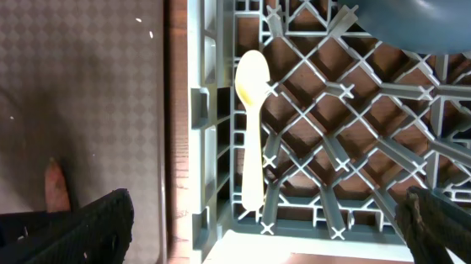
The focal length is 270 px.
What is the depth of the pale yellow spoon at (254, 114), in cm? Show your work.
Actual size ~ 15.7 cm
Edges: (250, 50), (260, 207)
Size in pixels = sqrt((260 - 250)**2 + (207 - 50)**2) = 157 px
Distance = focal length * actual size / size in pixels = 270 * 15.7 / 157 = 27.0 cm
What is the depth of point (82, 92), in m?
0.31
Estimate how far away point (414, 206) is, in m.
0.09
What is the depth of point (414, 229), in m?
0.09
